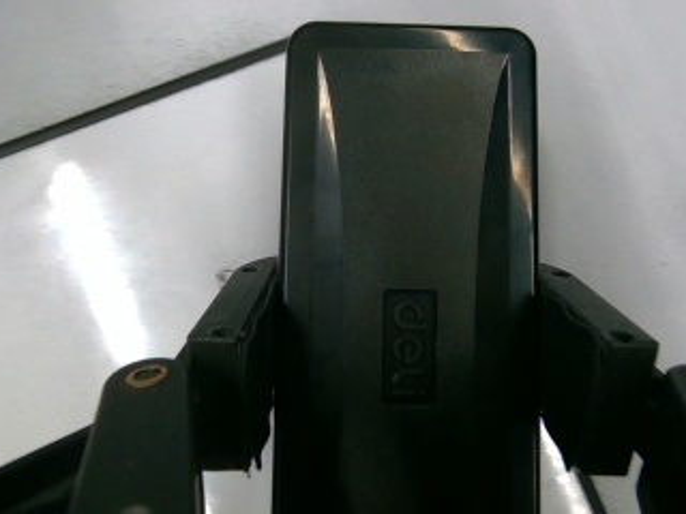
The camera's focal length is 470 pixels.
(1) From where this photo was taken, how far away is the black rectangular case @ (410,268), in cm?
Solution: 7.5 centimeters
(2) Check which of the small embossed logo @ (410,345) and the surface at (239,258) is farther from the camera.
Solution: The surface at (239,258)
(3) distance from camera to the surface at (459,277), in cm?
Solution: 7.5 centimeters
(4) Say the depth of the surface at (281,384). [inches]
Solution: 2.9 inches
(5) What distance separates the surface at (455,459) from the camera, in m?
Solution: 0.073 meters
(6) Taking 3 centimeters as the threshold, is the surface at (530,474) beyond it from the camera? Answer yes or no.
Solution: Yes
